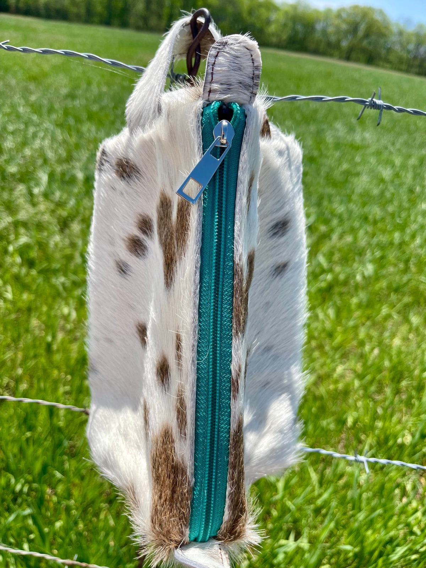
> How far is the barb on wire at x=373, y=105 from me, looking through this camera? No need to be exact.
39 cm
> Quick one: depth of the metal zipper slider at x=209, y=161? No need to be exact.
26 cm
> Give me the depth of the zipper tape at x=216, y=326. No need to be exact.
27 cm
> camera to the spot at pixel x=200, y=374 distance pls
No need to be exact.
27 cm
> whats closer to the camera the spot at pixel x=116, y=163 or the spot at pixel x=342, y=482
The spot at pixel x=116, y=163
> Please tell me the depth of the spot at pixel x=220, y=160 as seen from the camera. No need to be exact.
26 cm
